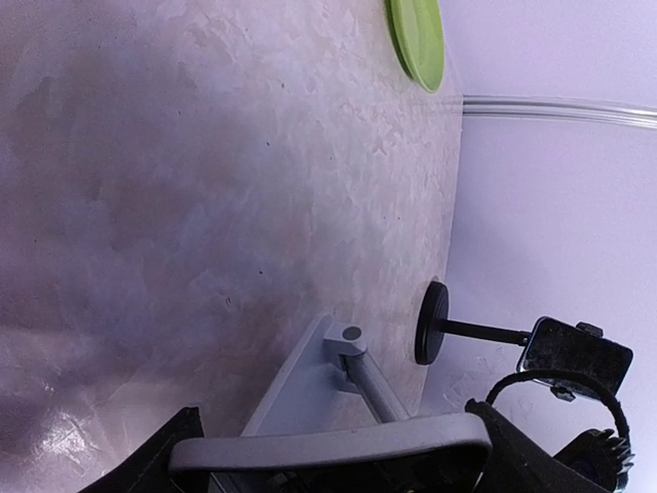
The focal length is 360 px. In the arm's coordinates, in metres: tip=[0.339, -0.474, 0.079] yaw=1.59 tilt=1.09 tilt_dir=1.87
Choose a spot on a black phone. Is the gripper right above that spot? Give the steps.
Black phone: at (559, 346)
Going straight down, the gripper lands at: (179, 366)
Offset right in the picture ≈ 0.303 m
Offset up in the picture ≈ -0.107 m (measured parallel to the ground, though from here the point appears above the landing spot)
Picture right, in the arm's axes = (cos(yaw), sin(yaw)) = (cos(1.59), sin(1.59)) = (-0.019, 1.000)
Picture up, in the arm's axes = (-sin(yaw), cos(yaw)) = (-1.000, -0.019)
Move = offset right × picture right + offset up × picture up = 0.303 × (-0.019, 1.000) + (-0.107) × (-1.000, -0.019) = (0.101, 0.305) m
Goal = tip + move = (0.339, -0.474) + (0.101, 0.305) = (0.440, -0.169) m
Length of the move = √(0.101² + 0.305²) = 0.321 m
Lined up (within 0.02 m)? 0.321 ≥ 0.02, so no
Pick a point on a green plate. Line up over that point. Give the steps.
Green plate: at (416, 17)
Going straight down, the gripper lands at: (179, 366)
Offset right in the picture ≈ 0.280 m
Offset up in the picture ≈ 0.231 m
Picture right, in the arm's axes = (cos(yaw), sin(yaw)) = (cos(1.59), sin(1.59)) = (-0.019, 1.000)
Picture up, in the arm's axes = (-sin(yaw), cos(yaw)) = (-1.000, -0.019)
Move = offset right × picture right + offset up × picture up = 0.280 × (-0.019, 1.000) + 0.231 × (-1.000, -0.019) = (-0.236, 0.276) m
Goal = tip + move = (0.339, -0.474) + (-0.236, 0.276) = (0.103, -0.198) m
Length of the move = √((-0.236)² + 0.276²) = 0.363 m
Lined up before moving (within 0.02 m)? 0.363 ≥ 0.02, so no
